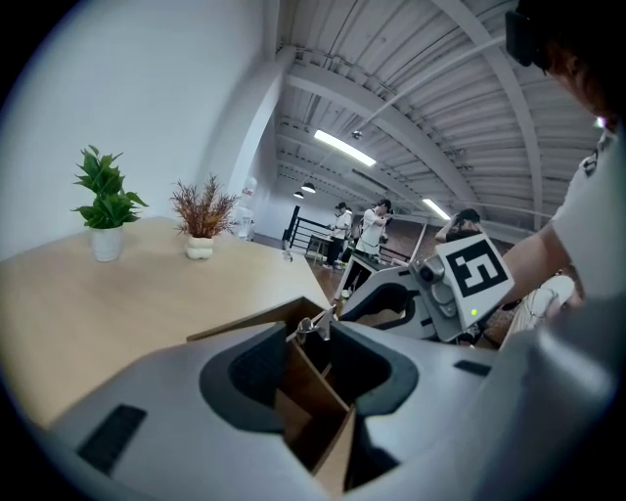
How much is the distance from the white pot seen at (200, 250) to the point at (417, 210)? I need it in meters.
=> 5.76
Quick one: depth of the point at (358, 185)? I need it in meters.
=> 4.37
